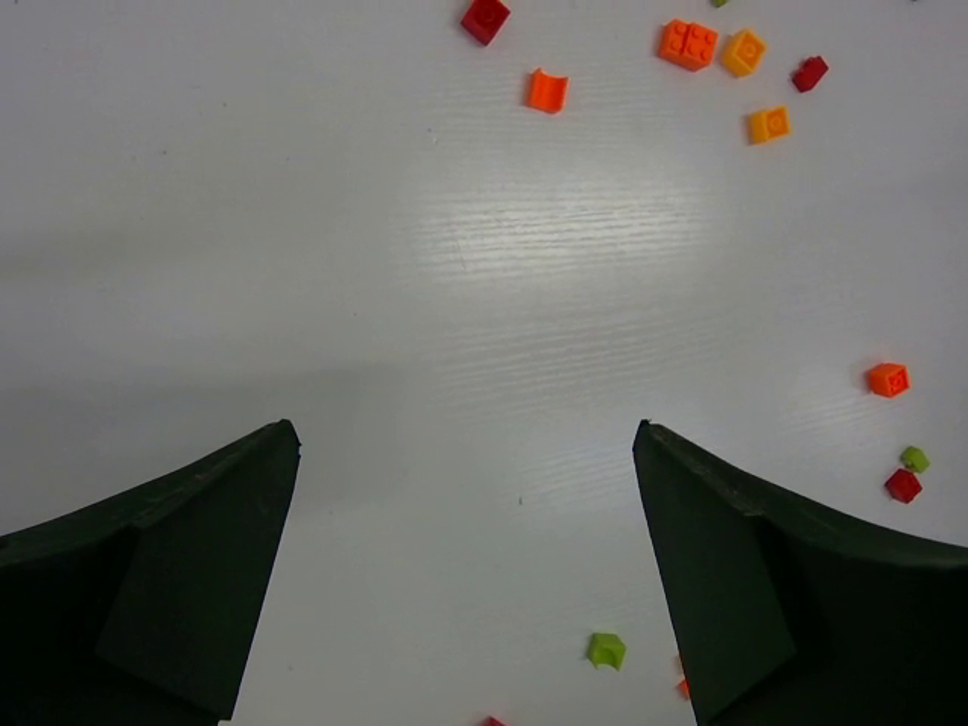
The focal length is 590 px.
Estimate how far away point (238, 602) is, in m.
0.115
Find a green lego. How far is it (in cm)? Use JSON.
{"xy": [607, 649], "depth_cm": 34.7}
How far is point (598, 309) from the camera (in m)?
0.315
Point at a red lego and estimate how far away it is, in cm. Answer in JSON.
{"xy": [814, 67], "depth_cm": 31.9}
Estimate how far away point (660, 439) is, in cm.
13.1
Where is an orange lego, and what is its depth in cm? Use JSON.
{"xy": [888, 378], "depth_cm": 36.4}
